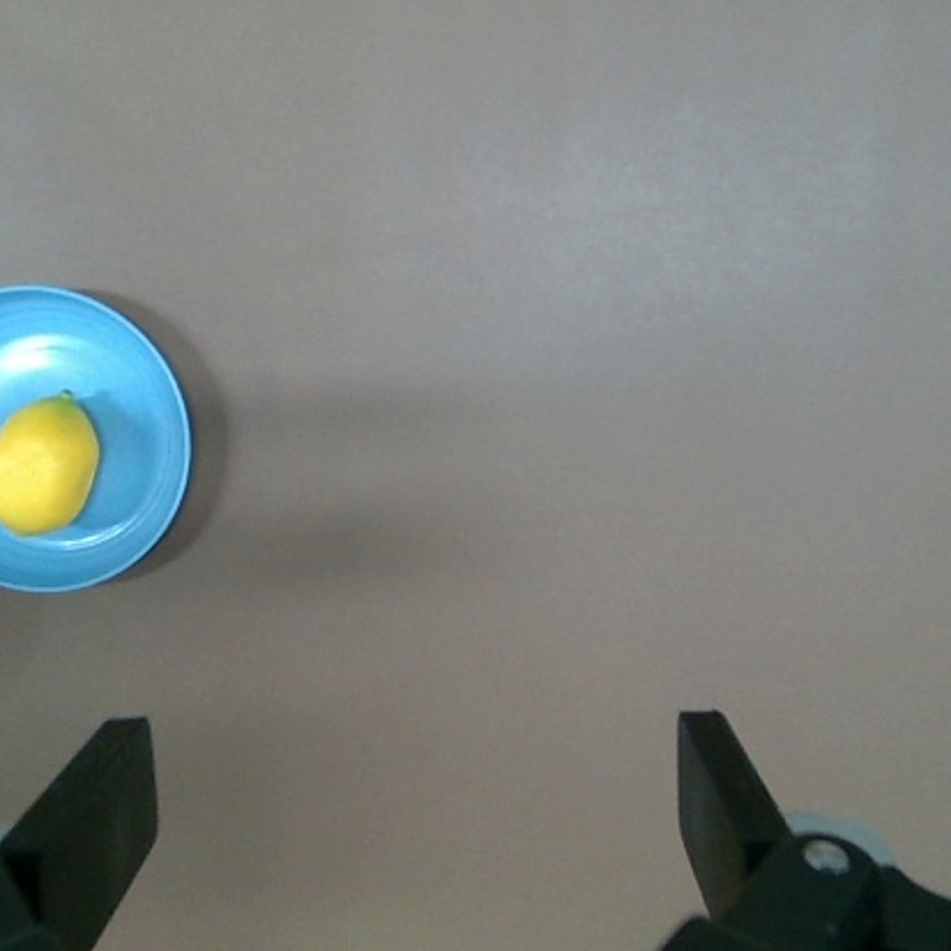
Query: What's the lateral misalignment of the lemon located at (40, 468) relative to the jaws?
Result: 9.7 inches left.
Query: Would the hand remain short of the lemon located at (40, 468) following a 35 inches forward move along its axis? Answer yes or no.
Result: No.
